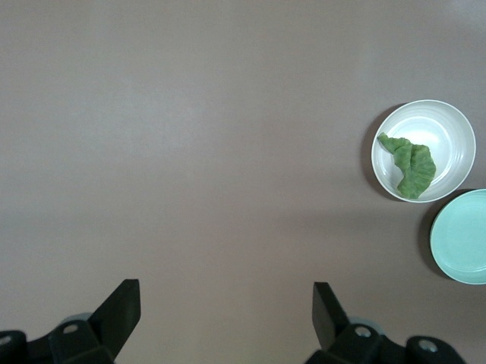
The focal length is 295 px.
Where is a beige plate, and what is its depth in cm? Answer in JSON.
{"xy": [447, 129], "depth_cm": 57.3}
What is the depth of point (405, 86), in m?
0.570
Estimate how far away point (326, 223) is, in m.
0.611
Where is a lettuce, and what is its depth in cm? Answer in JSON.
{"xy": [412, 165], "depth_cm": 57.4}
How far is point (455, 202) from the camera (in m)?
0.586
